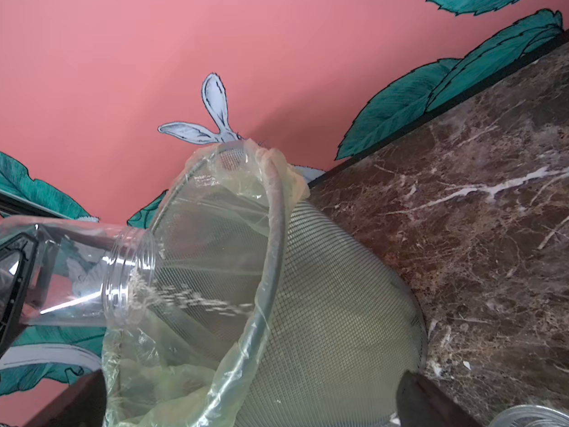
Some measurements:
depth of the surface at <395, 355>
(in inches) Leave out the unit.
12.9
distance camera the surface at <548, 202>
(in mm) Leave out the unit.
364
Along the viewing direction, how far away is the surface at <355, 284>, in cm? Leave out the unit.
28.1
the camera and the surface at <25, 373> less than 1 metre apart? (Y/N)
Y
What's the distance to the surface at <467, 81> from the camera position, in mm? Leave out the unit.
501
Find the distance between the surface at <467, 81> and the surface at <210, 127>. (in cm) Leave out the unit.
42.2
